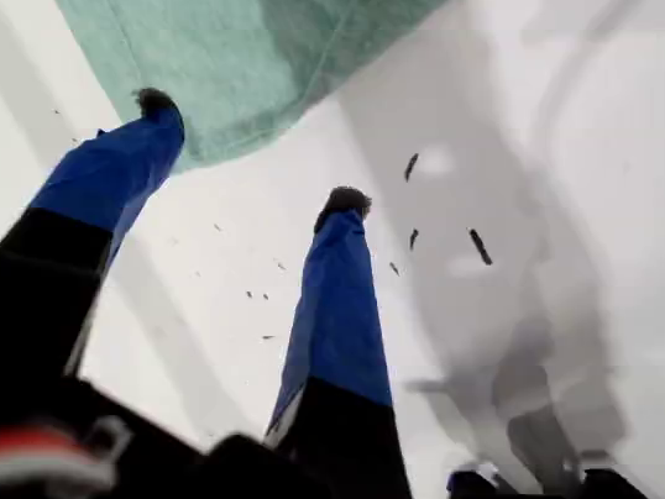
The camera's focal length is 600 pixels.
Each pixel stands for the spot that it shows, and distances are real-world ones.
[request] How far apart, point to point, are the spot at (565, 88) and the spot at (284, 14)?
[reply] I'd say 9.1 centimetres.
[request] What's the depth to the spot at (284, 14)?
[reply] That's 19.8 centimetres.
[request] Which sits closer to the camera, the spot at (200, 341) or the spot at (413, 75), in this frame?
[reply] The spot at (413, 75) is closest.
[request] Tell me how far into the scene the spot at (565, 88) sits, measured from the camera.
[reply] It's 18.3 centimetres away.
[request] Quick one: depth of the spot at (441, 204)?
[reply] I'd say 21.7 centimetres.
